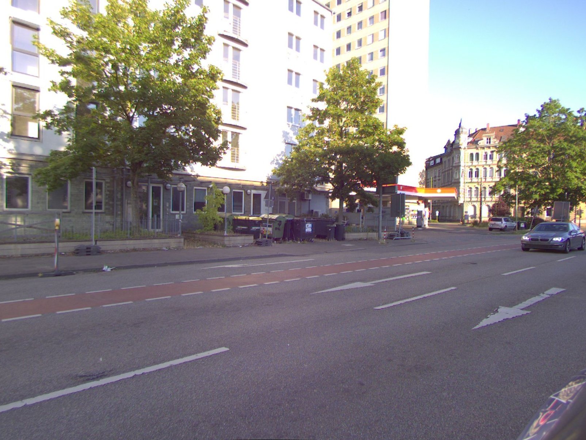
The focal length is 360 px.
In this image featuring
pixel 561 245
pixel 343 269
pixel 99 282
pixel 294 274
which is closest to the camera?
pixel 99 282

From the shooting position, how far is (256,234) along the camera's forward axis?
1875 centimetres

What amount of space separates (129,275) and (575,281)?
36.2 feet

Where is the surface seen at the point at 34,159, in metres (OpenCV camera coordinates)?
(-11.97, -2.70, 16.09)

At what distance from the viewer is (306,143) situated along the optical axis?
24813mm

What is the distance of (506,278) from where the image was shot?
948cm

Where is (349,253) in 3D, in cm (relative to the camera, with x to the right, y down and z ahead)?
(241, 139, 1599)

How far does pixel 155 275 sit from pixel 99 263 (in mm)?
2795

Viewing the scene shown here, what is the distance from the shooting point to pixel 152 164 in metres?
13.7

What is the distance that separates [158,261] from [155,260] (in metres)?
0.26

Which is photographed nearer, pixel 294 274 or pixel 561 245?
pixel 294 274

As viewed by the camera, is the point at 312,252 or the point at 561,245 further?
the point at 561,245

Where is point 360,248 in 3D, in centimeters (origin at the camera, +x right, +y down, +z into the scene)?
(345, 140, 1905)

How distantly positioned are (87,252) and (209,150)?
613cm

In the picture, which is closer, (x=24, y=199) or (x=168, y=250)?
(x=168, y=250)

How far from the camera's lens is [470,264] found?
12.1 meters

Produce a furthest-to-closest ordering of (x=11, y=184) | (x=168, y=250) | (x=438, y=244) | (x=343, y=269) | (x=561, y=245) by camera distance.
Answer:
1. (x=438, y=244)
2. (x=561, y=245)
3. (x=11, y=184)
4. (x=168, y=250)
5. (x=343, y=269)

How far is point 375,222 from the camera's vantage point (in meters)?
24.9

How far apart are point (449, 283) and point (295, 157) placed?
14069mm

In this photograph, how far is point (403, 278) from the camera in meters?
9.18

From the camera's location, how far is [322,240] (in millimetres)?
21109

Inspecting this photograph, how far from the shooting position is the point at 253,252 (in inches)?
589

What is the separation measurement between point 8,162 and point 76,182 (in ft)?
9.38
